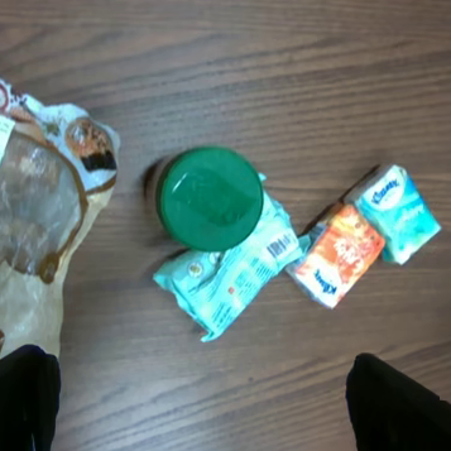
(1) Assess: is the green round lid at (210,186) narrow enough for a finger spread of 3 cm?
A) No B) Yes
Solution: A
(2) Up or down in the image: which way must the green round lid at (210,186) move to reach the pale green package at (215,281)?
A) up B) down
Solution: B
